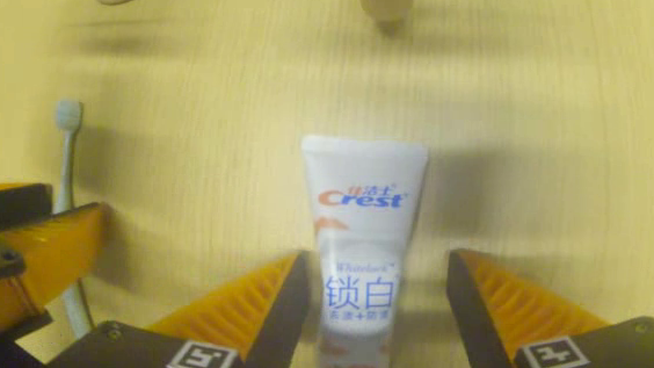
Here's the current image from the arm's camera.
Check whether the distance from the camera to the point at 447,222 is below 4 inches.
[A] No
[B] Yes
[A] No
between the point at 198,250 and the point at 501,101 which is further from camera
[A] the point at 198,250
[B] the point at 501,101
[A] the point at 198,250
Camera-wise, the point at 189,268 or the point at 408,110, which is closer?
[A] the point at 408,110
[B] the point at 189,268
[A] the point at 408,110
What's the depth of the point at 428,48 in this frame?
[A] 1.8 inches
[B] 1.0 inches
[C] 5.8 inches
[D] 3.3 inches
[C] 5.8 inches
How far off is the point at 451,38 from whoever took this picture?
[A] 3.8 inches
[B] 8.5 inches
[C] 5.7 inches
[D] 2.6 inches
[C] 5.7 inches
